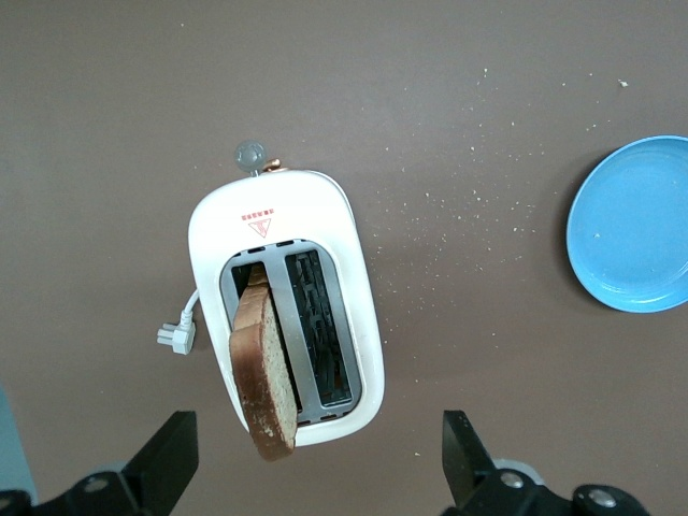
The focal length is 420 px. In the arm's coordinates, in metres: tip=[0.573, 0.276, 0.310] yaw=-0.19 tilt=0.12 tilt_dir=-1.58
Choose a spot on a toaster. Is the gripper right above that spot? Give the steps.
Toaster: at (344, 270)
Spot straight below the gripper: (329, 300)
Offset right in the image ≈ 0.012 m
Offset up in the image ≈ 0.025 m
Image right, in the arm's axes = (cos(yaw), sin(yaw)) = (cos(-0.19), sin(-0.19)) = (0.982, -0.189)
Image up, in the arm's axes = (-sin(yaw), cos(yaw)) = (0.189, 0.982)
Move = offset right × image right + offset up × image up = 0.012 × (0.982, -0.189) + 0.025 × (0.189, 0.982) = (0.017, 0.022) m
New position = tip + move = (0.573, 0.276) + (0.017, 0.022) = (0.590, 0.298) m
Length of the move = √(0.017² + 0.022²) = 0.028 m
Lined up (within 0.02 m)? 0.028 ≥ 0.02, so no
